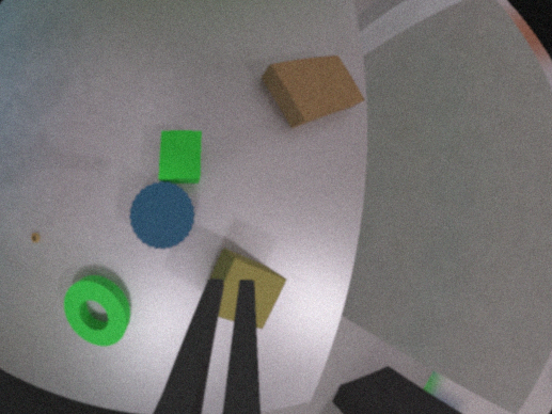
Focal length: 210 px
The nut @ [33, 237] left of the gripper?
yes
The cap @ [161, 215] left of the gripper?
yes
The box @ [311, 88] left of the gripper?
no
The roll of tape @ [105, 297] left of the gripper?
yes
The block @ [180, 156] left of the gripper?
yes
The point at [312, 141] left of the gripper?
no
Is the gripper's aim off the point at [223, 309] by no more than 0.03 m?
no
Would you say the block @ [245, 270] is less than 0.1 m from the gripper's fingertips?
yes
